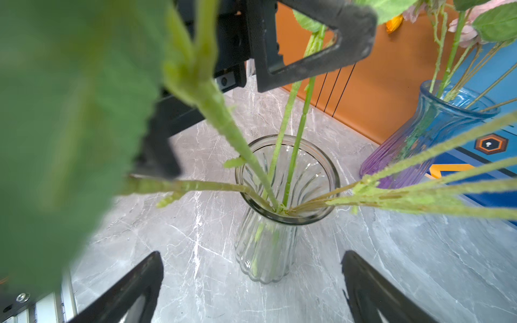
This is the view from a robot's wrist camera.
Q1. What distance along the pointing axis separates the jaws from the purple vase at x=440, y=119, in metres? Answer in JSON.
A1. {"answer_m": 0.215}

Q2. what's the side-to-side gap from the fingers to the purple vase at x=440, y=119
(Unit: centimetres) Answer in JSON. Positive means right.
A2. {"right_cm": 30.2}

